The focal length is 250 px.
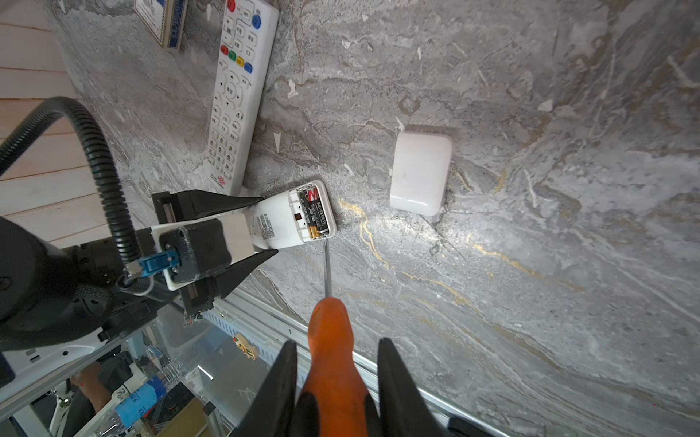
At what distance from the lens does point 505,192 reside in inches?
6.14

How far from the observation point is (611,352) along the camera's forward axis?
15.4 cm

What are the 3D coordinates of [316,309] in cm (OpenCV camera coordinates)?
(-0.9, 4.5, 12.3)

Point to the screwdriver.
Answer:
[330, 325]

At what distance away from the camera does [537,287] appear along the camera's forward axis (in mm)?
164

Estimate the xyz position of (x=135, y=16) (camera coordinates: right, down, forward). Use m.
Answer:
(-0.245, -0.230, 0.301)

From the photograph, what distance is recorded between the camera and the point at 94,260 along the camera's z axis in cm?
18.4

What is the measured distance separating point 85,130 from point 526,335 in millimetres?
302

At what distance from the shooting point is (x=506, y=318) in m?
0.182

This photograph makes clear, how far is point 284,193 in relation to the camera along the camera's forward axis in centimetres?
24.5

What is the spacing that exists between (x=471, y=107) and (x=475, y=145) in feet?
0.071

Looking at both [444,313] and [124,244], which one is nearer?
[124,244]

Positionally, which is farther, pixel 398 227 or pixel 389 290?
pixel 389 290

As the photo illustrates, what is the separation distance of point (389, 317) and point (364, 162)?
0.479 ft

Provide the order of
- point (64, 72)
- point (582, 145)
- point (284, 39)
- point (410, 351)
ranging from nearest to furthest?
1. point (582, 145)
2. point (284, 39)
3. point (410, 351)
4. point (64, 72)

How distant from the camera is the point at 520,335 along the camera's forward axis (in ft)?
0.595

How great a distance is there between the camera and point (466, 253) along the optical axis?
0.598ft

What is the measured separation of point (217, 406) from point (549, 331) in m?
0.852
